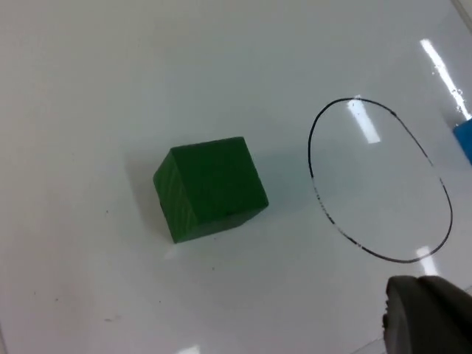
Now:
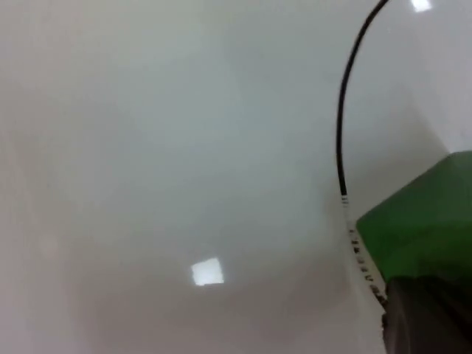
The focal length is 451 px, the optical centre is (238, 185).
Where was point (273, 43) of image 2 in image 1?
[284, 125]
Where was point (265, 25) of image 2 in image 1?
[280, 119]
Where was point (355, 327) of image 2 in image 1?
[324, 234]
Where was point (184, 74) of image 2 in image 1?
[252, 134]
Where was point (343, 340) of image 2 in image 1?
[319, 239]
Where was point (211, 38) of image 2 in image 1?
[261, 122]
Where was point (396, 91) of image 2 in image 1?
[334, 147]
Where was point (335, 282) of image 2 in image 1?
[315, 216]
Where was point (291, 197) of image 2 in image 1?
[295, 182]
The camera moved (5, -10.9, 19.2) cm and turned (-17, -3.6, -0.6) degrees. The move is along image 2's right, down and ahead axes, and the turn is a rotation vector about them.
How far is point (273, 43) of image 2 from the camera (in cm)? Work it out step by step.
Match in image 1: (284, 125)
Lens distortion: small
Without the rotation = (284, 125) rotated by (17, 3.6, 0.6) degrees = (320, -22)
Disparity in y = -22 - 43 = -65 px
Pixels from centre = -22 - 185 = -207 px
Depth = (focal length * move down - pixels from centre * move ahead) / disparity = (451 * (-10.9) - (-207) * 19.2) / (-65) = (-4915.9 - (-3974.4)) / (-65) = -941.5 / (-65) = 14.5 cm
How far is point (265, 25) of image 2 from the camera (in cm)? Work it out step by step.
Match in image 1: (280, 119)
Lens distortion: small
Without the rotation = (280, 119) rotated by (17, 3.6, 0.6) degrees = (316, -29)
Disparity in y = -29 - 25 = -54 px
Pixels from centre = -29 - 185 = -214 px
Depth = (focal length * move down - pixels from centre * move ahead) / disparity = (451 * (-10.9) - (-214) * 19.2) / (-54) = (-4915.9 - (-4108.8)) / (-54) = -807.1 / (-54) = 14.9 cm
